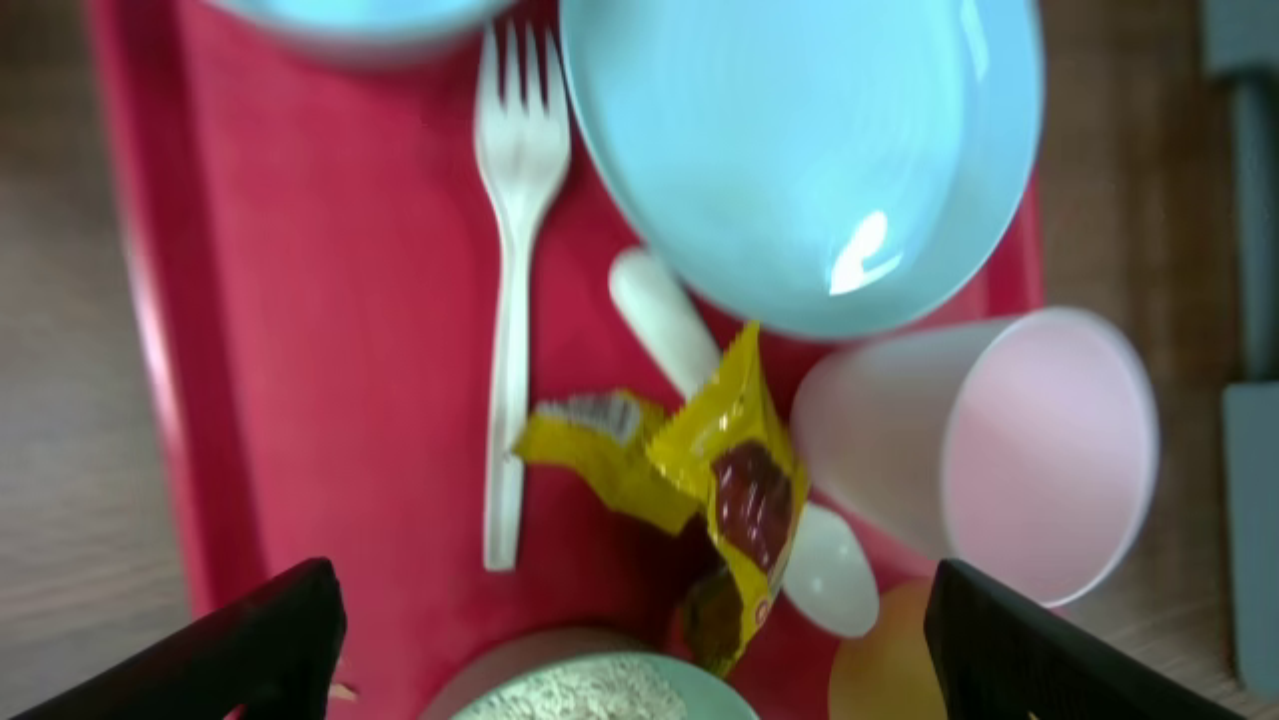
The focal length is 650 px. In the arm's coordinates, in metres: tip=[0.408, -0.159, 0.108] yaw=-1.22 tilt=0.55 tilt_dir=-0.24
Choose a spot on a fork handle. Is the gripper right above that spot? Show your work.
Fork handle: pixel (508, 389)
Spot straight below the gripper: (522, 468)
Error right in the image ≈ -0.005 m
Error up in the image ≈ 0.024 m
Image right, in the arm's axes = (cos(yaw), sin(yaw)) = (cos(-1.22), sin(-1.22)) = (0.344, -0.939)
Image up, in the arm's axes = (-sin(yaw), cos(yaw)) = (0.939, 0.344)
Move = error right × image right + error up × image up = -0.005 × (0.344, -0.939) + 0.024 × (0.939, 0.344) = (0.021, 0.013) m
Goal = tip + move = (0.408, -0.159) + (0.021, 0.013) = (0.429, -0.146) m
Length of the move = √(0.021² + 0.013²) = 0.025 m
Lined up (within 0.02 m)? 0.025 ≥ 0.02, so no
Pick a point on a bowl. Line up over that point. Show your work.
Bowl: pixel (810, 129)
Spot straight below the gripper: (522, 468)
Error right in the image ≈ 0.102 m
Error up in the image ≈ 0.116 m
Image right, in the arm's axes = (cos(yaw), sin(yaw)) = (cos(-1.22), sin(-1.22)) = (0.344, -0.939)
Image up, in the arm's axes = (-sin(yaw), cos(yaw)) = (0.939, 0.344)
Move = error right × image right + error up × image up = 0.102 × (0.344, -0.939) + 0.116 × (0.939, 0.344) = (0.144, -0.056) m
Goal = tip + move = (0.408, -0.159) + (0.144, -0.056) = (0.552, -0.215) m
Length of the move = √(0.144² + (-0.056)²) = 0.155 m
Already lined up (within 0.02 m)? 0.155 ≥ 0.02, so no
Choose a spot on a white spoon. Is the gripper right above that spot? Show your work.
White spoon: pixel (828, 581)
Spot straight below the gripper: (522, 468)
Error right in the image ≈ 0.110 m
Error up in the image ≈ -0.047 m
Image right, in the arm's axes = (cos(yaw), sin(yaw)) = (cos(-1.22), sin(-1.22)) = (0.344, -0.939)
Image up, in the arm's axes = (-sin(yaw), cos(yaw)) = (0.939, 0.344)
Move = error right × image right + error up × image up = 0.110 × (0.344, -0.939) + (-0.047) × (0.939, 0.344) = (-0.006, -0.119) m
Goal = tip + move = (0.408, -0.159) + (-0.006, -0.119) = (0.402, -0.278) m
Length of the move = √((-0.006)² + (-0.119)²) = 0.119 m
Lined up (within 0.02 m)? 0.119 ≥ 0.02, so no
